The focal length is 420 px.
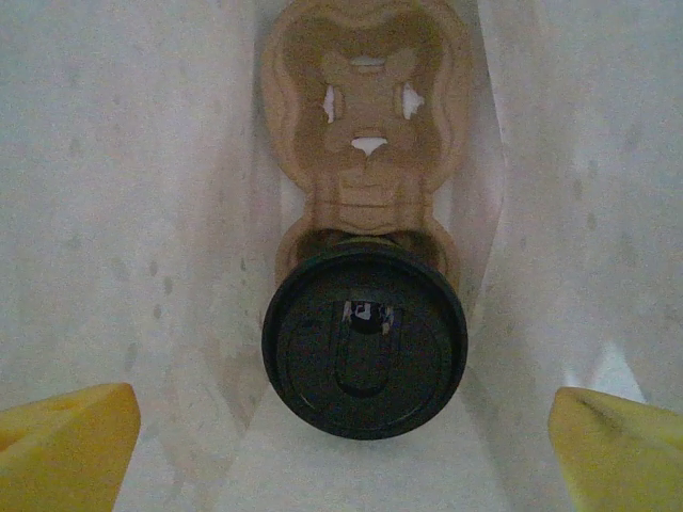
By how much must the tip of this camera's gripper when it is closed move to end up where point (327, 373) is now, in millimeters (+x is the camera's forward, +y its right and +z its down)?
(77, -6, 14)

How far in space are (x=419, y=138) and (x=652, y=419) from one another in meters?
0.195

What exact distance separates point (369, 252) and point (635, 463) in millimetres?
111

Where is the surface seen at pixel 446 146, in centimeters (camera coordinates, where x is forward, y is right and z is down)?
(22.5, 5.8, -5.9)

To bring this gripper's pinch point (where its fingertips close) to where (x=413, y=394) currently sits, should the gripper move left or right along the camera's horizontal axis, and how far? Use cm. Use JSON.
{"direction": "right", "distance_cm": 2.8}

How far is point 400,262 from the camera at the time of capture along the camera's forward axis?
164 mm

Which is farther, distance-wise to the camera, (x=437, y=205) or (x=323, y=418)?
(x=437, y=205)

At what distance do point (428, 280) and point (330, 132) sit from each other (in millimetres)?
138

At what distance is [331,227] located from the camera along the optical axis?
0.244m

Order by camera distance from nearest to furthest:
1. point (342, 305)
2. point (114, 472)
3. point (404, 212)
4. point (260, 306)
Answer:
point (114, 472)
point (342, 305)
point (404, 212)
point (260, 306)

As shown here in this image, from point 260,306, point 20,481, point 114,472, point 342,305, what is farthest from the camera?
point 260,306

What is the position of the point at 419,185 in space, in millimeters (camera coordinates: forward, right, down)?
(236, 45, -40)

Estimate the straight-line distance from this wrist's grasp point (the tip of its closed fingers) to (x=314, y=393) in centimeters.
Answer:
8.4

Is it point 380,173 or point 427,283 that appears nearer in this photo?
point 427,283

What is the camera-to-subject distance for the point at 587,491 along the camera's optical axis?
0.082m

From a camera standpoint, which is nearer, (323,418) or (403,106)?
(323,418)

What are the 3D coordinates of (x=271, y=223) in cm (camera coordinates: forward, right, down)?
(28.3, -4.6, -2.2)

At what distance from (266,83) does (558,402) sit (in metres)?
0.202

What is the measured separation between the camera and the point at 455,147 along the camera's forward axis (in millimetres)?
224

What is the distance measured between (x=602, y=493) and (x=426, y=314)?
0.289 ft

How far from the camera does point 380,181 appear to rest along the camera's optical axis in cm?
23.8

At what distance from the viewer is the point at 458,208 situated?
0.882 feet

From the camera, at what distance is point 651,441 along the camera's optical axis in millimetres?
67

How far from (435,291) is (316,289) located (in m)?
0.047

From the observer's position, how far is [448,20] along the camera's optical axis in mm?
207

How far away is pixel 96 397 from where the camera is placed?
82 mm

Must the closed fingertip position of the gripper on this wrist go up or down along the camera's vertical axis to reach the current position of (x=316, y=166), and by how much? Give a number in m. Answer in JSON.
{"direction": "up", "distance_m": 0.085}
